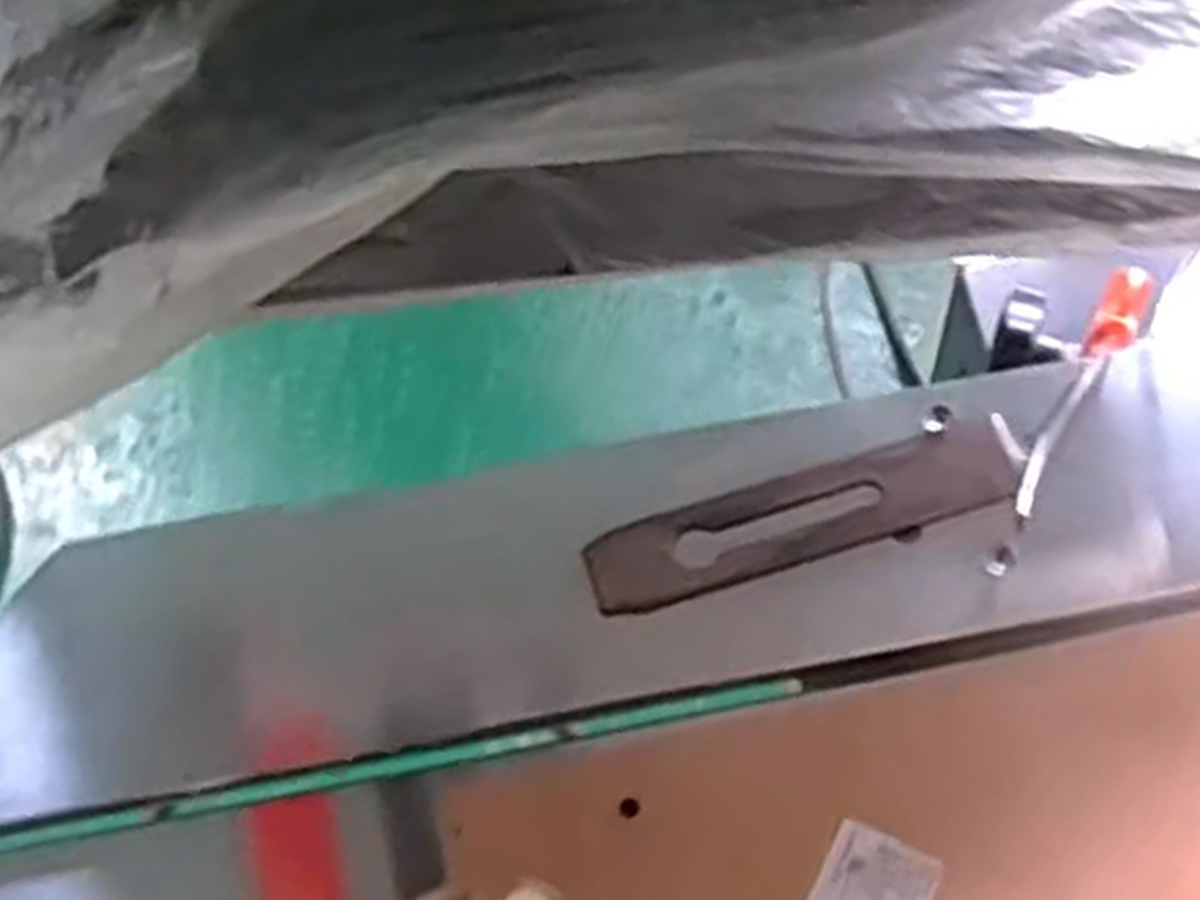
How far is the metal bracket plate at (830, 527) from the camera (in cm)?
58.1
